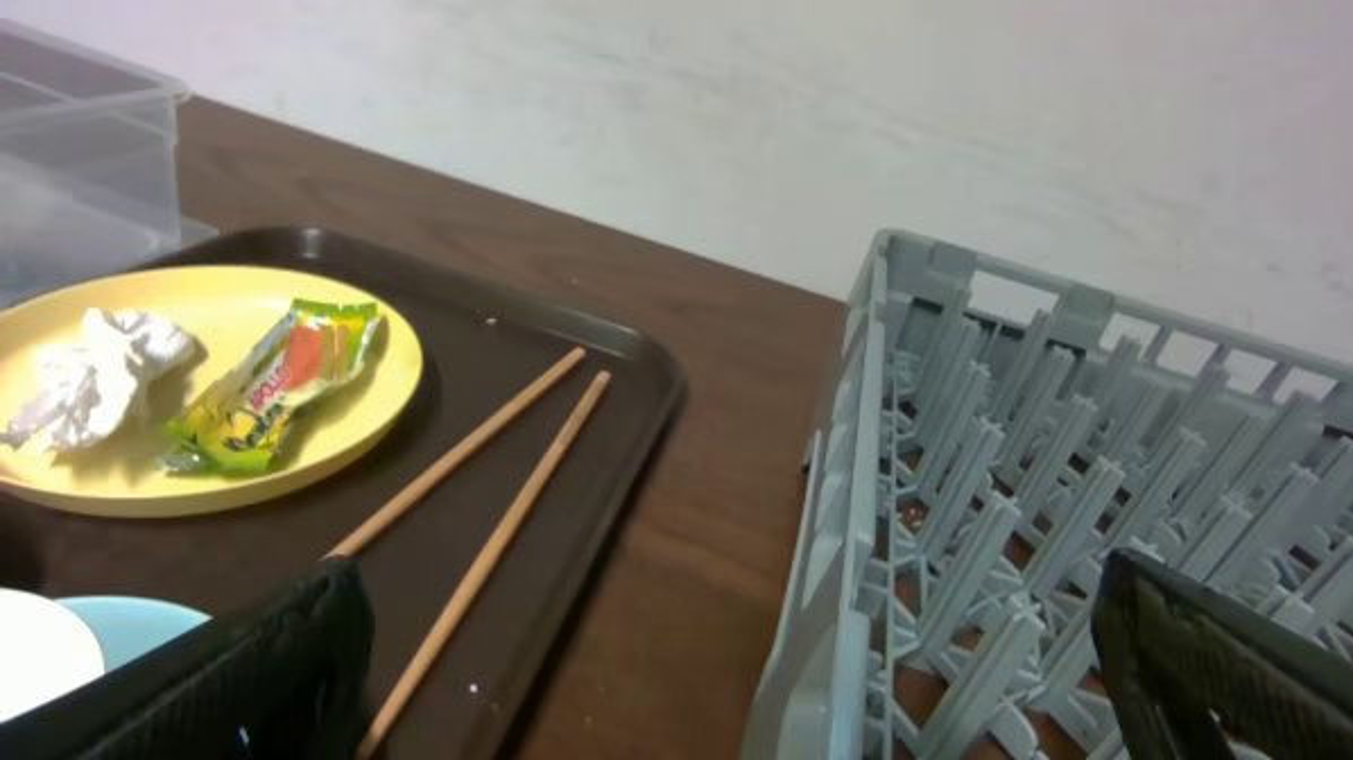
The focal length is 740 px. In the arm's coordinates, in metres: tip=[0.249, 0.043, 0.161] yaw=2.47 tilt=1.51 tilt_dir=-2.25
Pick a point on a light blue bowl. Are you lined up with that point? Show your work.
Light blue bowl: at (132, 623)
Spot straight below the gripper: below the image
Offset right in the image ≈ -0.139 m
Offset up in the image ≈ 0.071 m
Image right, in the arm's axes = (cos(yaw), sin(yaw)) = (cos(2.47), sin(2.47)) = (-0.783, 0.622)
Image up, in the arm's axes = (-sin(yaw), cos(yaw)) = (-0.622, -0.783)
Move = offset right × image right + offset up × image up = -0.139 × (-0.783, 0.622) + 0.071 × (-0.622, -0.783) = (0.065, -0.142) m
New position = tip + move = (0.249, 0.043) + (0.065, -0.142) = (0.314, -0.099) m
Length of the move = √(0.065² + (-0.142)²) = 0.156 m
Lined up (within 0.02 m)? 0.156 ≥ 0.02, so no
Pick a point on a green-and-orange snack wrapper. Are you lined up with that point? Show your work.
Green-and-orange snack wrapper: at (234, 424)
Spot straight below the gripper: below the image
Offset right in the image ≈ -0.187 m
Offset up in the image ≈ 0.197 m
Image right, in the arm's axes = (cos(yaw), sin(yaw)) = (cos(2.47), sin(2.47)) = (-0.783, 0.622)
Image up, in the arm's axes = (-sin(yaw), cos(yaw)) = (-0.622, -0.783)
Move = offset right × image right + offset up × image up = -0.187 × (-0.783, 0.622) + 0.197 × (-0.622, -0.783) = (0.024, -0.271) m
New position = tip + move = (0.249, 0.043) + (0.024, -0.271) = (0.273, -0.228) m
Length of the move = √(0.024² + (-0.271)²) = 0.272 m
Lined up (within 0.02 m)? 0.272 ≥ 0.02, so no
